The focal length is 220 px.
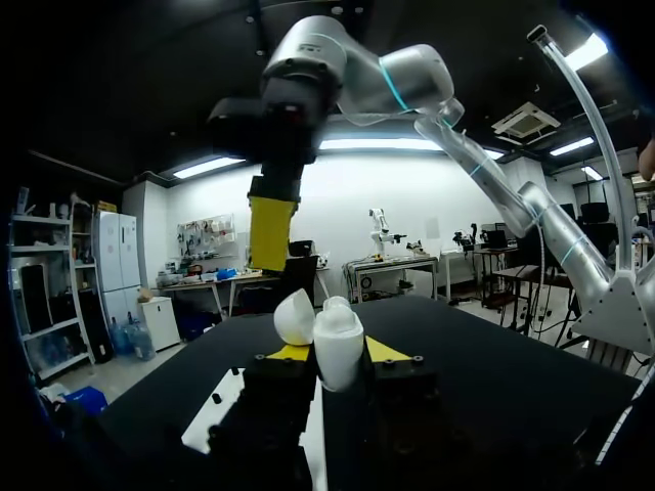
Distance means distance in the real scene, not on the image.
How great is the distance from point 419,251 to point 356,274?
0.83 m

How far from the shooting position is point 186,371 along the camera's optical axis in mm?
278

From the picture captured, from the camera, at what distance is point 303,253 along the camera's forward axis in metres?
2.12

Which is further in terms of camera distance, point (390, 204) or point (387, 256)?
point (390, 204)

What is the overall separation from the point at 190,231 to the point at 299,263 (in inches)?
93.34

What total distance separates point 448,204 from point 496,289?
5.304ft

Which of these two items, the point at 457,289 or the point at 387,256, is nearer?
the point at 387,256

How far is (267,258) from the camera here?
11.4 centimetres

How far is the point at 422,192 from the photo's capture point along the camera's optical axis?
10.510 feet

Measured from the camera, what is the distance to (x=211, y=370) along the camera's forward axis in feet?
0.97

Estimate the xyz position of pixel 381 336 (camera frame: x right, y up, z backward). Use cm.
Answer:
(8.0, -16.2, -42.1)

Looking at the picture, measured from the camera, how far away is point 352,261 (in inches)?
117.85

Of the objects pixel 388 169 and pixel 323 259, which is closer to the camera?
pixel 323 259

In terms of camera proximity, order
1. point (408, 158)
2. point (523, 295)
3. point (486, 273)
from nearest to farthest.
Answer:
point (523, 295), point (486, 273), point (408, 158)

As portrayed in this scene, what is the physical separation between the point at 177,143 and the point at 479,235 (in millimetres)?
5292

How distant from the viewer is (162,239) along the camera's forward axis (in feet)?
9.09

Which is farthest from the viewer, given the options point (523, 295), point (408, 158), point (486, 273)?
point (408, 158)

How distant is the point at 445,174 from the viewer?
3.25 m

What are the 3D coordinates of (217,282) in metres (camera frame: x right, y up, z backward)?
(-1.601, -0.322, -2.421)

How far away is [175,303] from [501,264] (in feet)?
16.98

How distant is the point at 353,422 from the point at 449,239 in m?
3.50

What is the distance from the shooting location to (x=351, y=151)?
3.15 metres

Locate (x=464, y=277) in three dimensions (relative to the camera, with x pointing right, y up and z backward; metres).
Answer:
(2.067, -0.342, -3.258)
